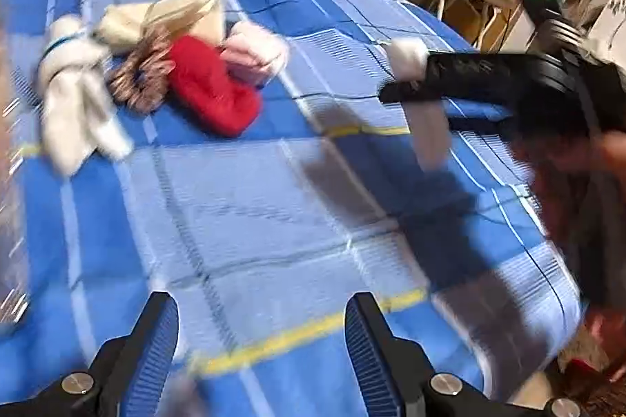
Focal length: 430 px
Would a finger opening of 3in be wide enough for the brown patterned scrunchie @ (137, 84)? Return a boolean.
true
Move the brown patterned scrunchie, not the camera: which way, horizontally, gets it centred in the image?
right
